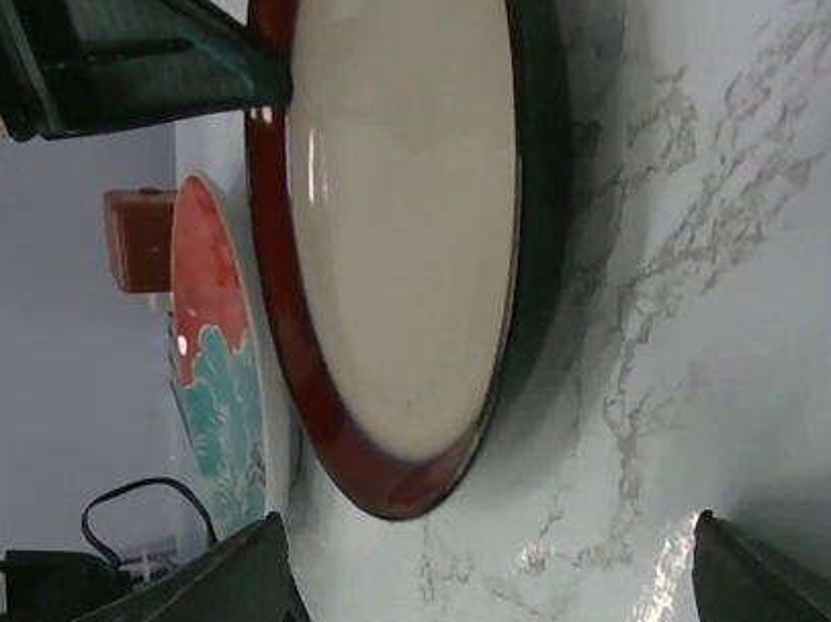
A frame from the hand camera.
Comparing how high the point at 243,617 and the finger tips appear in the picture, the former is lower.
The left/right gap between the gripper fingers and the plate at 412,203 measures 0.023m left.
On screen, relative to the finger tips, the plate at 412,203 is higher.
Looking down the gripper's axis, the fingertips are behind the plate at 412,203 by 0.118m.
